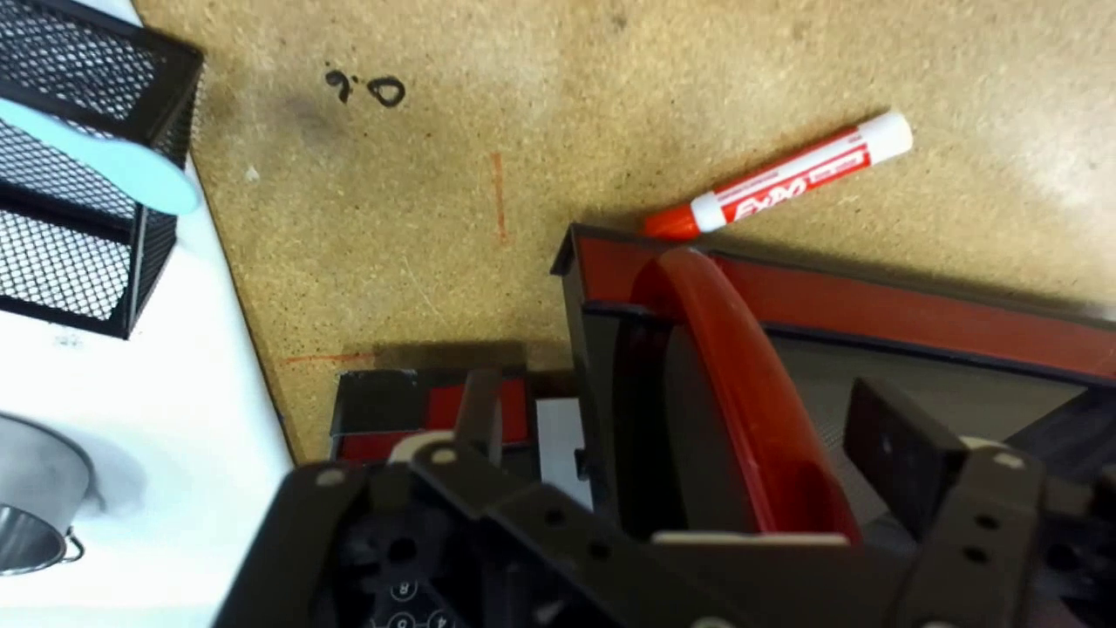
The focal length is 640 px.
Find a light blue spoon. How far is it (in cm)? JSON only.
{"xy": [125, 162], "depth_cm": 19.5}
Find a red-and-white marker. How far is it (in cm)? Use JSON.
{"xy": [866, 145], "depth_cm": 27.2}
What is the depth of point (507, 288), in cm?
33.9
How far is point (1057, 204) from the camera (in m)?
0.326
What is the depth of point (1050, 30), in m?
0.258
